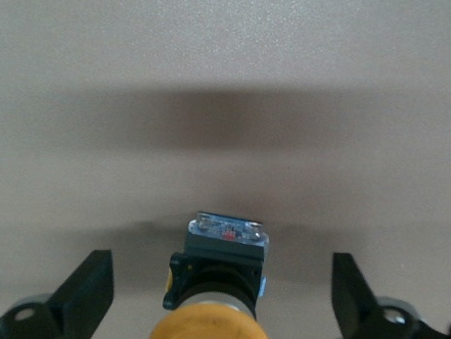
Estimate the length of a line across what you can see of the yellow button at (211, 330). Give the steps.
True size ~ 3.3 cm
Edge pixels: (153, 330), (262, 330)
Apparent size = 262 - 153 = 109 px
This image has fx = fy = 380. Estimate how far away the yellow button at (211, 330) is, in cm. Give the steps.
Depth = focal length * true size / apparent size = 380 * 3.3 / 109 = 11.5 cm
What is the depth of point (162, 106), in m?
0.177
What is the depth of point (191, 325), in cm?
10.9
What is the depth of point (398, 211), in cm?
18.7
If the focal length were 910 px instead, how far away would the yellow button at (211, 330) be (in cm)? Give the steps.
Depth = focal length * true size / apparent size = 910 * 3.3 / 109 = 27.6 cm
